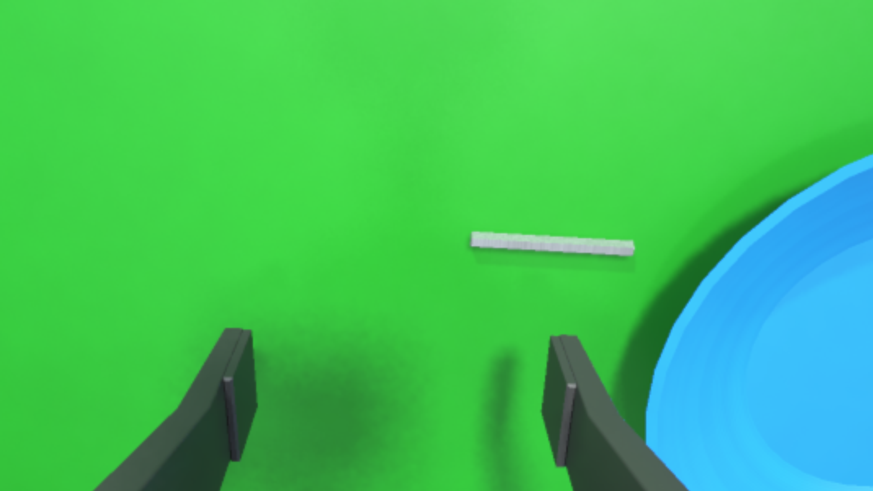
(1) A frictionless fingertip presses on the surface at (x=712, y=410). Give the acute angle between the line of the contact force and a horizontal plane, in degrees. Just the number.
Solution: 58
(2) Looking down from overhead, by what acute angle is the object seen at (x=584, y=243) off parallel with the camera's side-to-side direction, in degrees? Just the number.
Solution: 3
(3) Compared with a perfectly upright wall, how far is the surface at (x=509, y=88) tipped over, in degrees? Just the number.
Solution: 90
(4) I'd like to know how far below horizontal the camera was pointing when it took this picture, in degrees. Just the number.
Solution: 66
